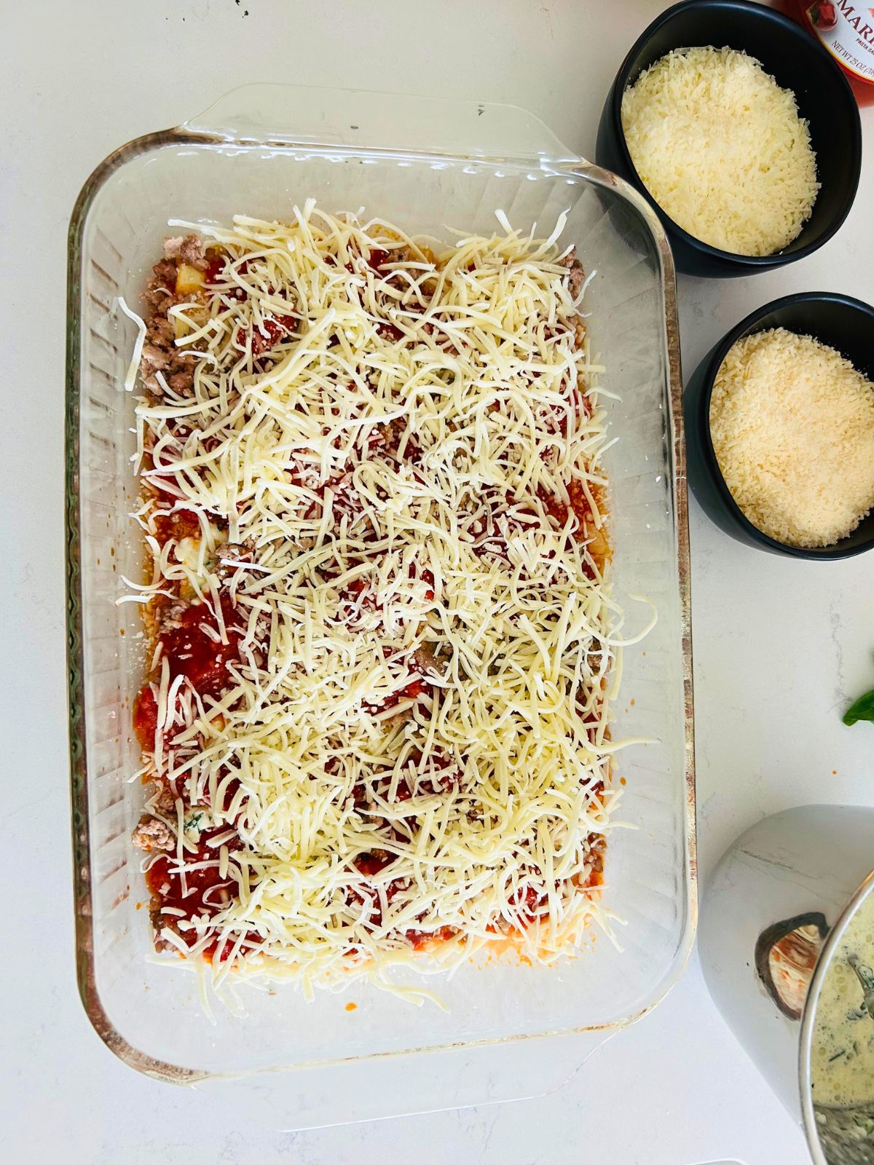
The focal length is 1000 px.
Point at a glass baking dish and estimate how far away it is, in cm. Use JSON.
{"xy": [108, 638], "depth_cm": 35.5}
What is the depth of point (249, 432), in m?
0.339
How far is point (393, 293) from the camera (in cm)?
36.5
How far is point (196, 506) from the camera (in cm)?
35.0
